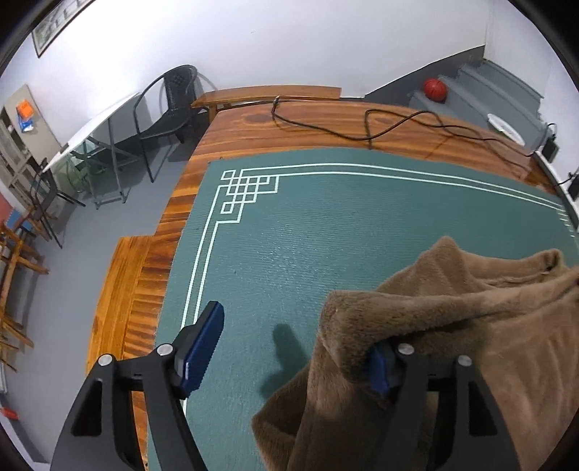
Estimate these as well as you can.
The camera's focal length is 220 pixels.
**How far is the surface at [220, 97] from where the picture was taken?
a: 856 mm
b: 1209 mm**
b

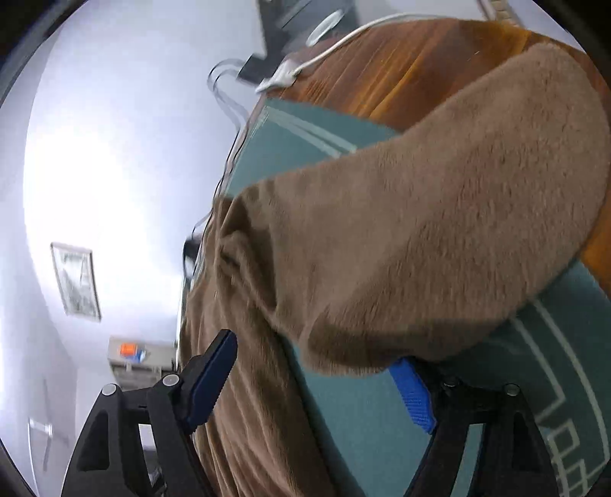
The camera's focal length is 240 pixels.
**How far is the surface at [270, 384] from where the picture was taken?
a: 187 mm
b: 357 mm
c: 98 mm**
a

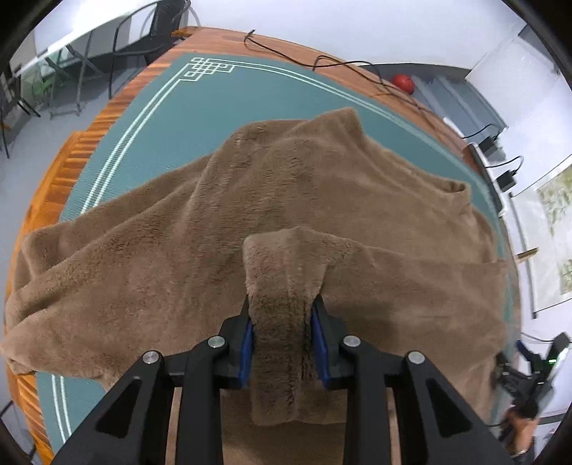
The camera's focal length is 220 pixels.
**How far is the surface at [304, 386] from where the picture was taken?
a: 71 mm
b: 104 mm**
b

